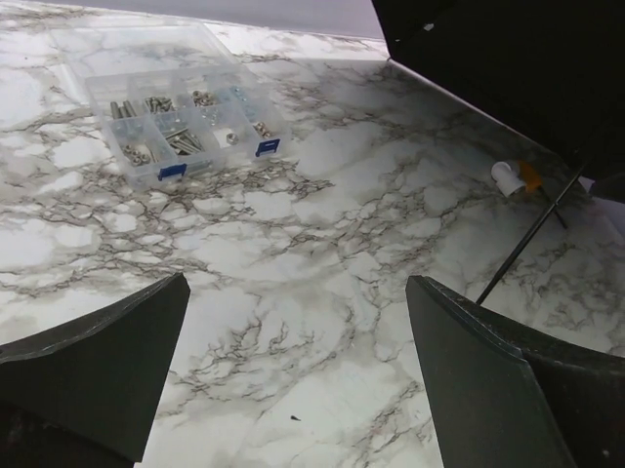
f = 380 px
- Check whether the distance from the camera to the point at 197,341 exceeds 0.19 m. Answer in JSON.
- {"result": true}
